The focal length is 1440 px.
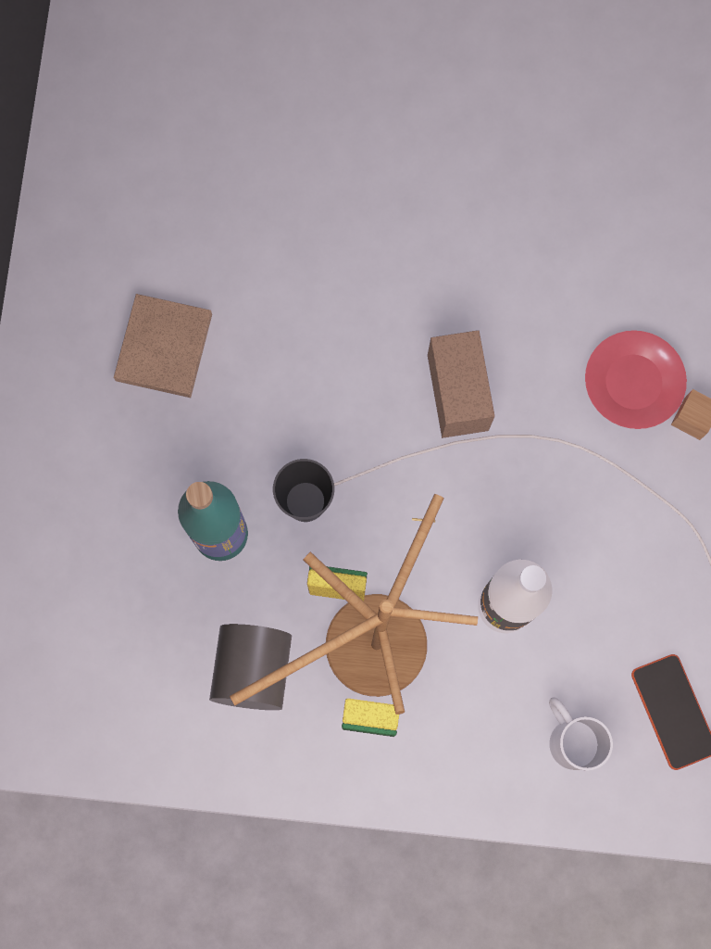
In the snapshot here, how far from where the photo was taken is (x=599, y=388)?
2029mm

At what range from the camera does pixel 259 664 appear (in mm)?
1624

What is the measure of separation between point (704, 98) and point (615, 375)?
1.469 ft

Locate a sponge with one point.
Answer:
(369, 717)

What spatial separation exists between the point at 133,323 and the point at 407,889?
1.338 metres

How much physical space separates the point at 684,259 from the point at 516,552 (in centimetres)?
49.4

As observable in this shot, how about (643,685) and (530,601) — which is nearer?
(530,601)

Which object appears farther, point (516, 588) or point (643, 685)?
point (643, 685)

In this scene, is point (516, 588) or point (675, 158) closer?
point (516, 588)

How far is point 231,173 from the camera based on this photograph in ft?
6.886

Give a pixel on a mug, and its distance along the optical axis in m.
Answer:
(579, 740), 1.940 m

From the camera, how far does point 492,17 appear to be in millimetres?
2150

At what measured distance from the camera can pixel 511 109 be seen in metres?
2.121

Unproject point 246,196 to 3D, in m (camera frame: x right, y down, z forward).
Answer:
(-0.158, -0.402, 2.092)

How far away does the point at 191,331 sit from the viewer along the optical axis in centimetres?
202.9

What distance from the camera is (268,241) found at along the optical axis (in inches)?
81.85

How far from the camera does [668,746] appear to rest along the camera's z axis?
1935 millimetres

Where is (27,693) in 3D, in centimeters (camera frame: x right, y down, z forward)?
(-44.4, 29.6, 195.1)

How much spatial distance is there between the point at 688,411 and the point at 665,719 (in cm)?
42.0
